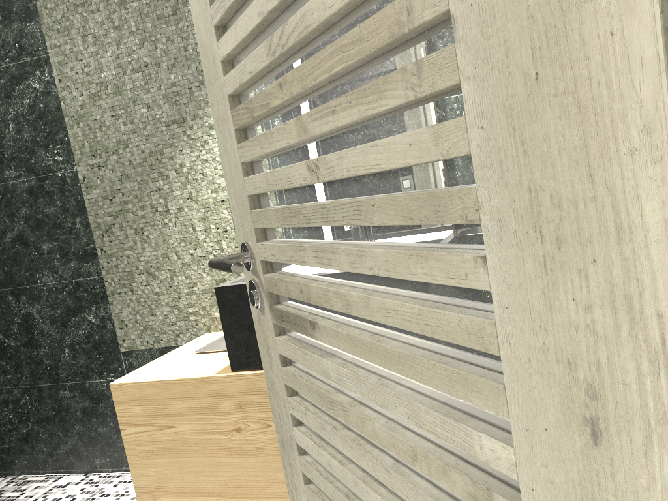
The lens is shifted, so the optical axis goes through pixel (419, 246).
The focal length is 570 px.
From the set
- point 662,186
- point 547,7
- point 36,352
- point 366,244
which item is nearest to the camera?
point 662,186

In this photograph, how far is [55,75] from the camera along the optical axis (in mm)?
2781

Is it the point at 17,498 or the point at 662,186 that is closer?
the point at 662,186

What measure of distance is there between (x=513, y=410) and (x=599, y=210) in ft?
0.77

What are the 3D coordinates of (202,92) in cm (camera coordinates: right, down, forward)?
(-100, -70, 262)

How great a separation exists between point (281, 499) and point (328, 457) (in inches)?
49.1

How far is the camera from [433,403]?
71 centimetres

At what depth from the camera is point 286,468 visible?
131 centimetres

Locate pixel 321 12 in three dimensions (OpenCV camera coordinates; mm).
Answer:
(-123, -294, 718)

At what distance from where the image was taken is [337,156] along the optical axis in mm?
763

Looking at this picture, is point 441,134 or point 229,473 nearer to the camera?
point 441,134

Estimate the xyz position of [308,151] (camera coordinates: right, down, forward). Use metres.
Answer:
(-0.17, -0.15, 0.89)

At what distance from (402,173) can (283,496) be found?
5.97ft

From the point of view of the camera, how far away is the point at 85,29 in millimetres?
2707

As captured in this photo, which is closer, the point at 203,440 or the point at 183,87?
the point at 203,440

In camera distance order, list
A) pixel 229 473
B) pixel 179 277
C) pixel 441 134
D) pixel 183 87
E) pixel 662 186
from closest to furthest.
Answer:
pixel 662 186 → pixel 441 134 → pixel 229 473 → pixel 183 87 → pixel 179 277

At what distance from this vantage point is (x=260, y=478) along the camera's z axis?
83.3 inches

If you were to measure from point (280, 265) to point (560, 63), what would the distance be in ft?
2.66

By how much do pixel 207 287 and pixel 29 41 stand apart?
58.6 inches

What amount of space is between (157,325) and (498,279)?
2756 millimetres

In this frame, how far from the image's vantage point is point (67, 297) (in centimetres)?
299

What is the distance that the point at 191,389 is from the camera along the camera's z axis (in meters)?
2.12

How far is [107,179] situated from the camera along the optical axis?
2.81 meters
